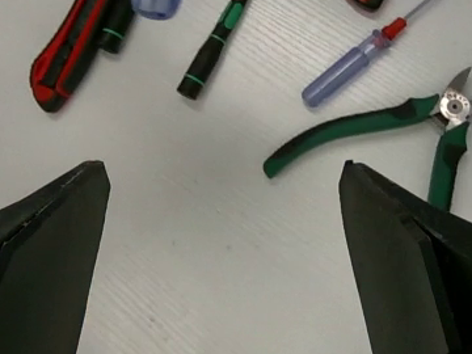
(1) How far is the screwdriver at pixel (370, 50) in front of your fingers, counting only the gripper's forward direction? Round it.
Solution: about 17 cm
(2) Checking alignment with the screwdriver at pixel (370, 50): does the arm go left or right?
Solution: right
